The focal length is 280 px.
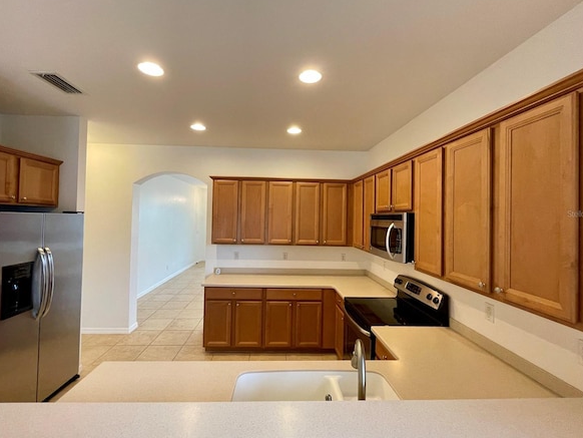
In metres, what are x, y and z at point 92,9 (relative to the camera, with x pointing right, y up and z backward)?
(-0.98, 1.03, -1.35)

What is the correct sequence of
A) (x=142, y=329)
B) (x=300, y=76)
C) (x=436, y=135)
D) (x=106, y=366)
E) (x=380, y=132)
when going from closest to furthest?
(x=106, y=366)
(x=300, y=76)
(x=436, y=135)
(x=380, y=132)
(x=142, y=329)

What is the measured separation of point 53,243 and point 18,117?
1510 millimetres

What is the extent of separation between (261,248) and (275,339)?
4.18 feet

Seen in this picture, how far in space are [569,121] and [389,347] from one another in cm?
152

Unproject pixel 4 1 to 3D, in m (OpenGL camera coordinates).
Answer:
(-1.38, 1.04, -1.30)

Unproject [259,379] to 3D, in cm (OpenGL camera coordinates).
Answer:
(-17, -83, -148)

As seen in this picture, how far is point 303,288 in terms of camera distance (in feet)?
11.8

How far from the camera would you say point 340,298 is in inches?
134

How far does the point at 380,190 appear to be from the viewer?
9.94ft

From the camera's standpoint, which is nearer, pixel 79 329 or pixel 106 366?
pixel 106 366

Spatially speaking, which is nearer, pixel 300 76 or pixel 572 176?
pixel 572 176

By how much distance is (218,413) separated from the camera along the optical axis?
1.00 m

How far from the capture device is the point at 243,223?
3.87 metres

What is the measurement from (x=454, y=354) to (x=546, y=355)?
455 millimetres

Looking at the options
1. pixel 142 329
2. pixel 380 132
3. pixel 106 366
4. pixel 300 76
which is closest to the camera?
pixel 106 366

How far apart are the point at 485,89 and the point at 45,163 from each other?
3.85 m

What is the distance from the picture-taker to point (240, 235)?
3.88m

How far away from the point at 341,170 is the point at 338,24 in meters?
2.95

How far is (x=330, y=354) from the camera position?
367 cm

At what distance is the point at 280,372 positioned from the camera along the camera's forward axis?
1524mm

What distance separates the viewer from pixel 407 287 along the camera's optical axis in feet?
9.21

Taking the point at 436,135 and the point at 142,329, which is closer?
the point at 436,135
